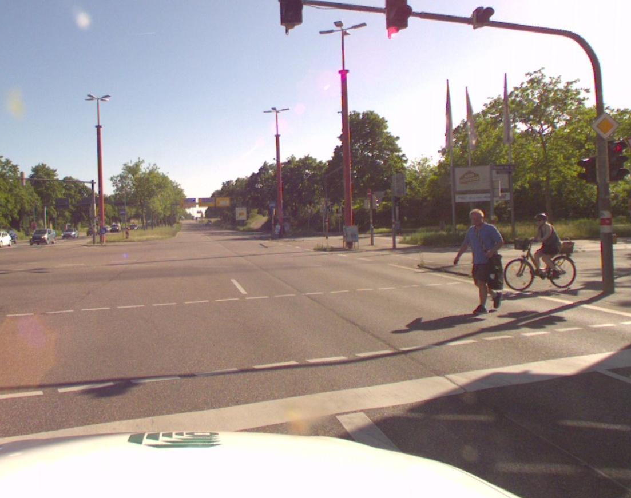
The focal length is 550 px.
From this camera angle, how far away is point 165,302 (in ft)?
35.7

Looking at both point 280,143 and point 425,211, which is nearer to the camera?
point 280,143

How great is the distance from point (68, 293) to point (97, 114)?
3728 centimetres

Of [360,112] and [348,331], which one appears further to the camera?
[360,112]

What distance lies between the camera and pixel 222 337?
7.58 meters

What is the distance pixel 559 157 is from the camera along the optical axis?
1694 inches

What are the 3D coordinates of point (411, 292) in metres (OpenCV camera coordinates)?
(1.89, 0.92, 13.13)

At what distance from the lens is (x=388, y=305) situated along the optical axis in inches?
437

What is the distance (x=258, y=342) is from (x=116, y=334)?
6.71 ft

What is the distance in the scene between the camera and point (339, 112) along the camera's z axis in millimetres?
32929

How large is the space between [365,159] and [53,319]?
5805cm

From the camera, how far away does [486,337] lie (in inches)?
320

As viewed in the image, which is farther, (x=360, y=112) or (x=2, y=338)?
(x=360, y=112)

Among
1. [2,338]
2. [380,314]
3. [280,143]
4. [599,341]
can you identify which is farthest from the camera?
[280,143]

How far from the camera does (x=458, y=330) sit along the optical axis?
8.60 m

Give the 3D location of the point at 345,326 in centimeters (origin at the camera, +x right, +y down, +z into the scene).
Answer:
(33, 112, 872)

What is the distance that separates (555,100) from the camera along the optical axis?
3920 centimetres

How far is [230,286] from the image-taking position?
1370 cm

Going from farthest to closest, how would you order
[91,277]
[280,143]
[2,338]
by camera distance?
[280,143] > [91,277] > [2,338]

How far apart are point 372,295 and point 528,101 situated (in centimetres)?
3449

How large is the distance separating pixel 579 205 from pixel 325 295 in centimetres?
8011

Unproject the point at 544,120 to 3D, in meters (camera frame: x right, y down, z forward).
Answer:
(14.35, -8.52, 41.98)

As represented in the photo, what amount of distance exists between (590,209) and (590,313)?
7845 cm
